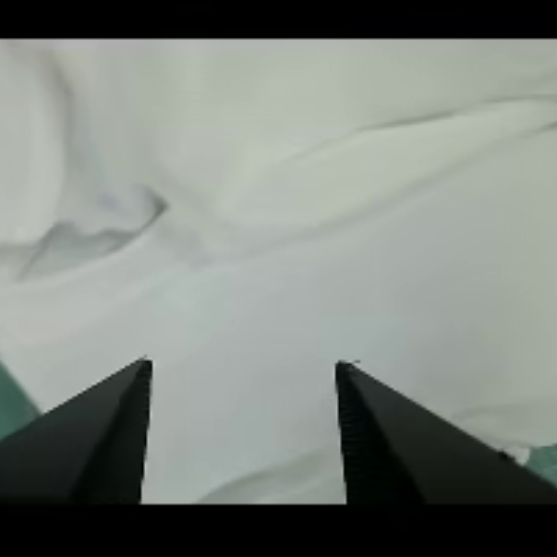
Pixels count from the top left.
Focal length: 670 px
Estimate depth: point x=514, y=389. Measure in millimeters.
approximately 372 mm

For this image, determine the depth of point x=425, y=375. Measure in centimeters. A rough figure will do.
approximately 33 cm

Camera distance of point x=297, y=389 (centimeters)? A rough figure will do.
approximately 30 cm

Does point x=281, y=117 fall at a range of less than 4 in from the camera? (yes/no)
no

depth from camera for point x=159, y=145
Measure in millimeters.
approximately 209 mm

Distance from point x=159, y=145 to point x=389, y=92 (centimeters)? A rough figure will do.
approximately 8 cm

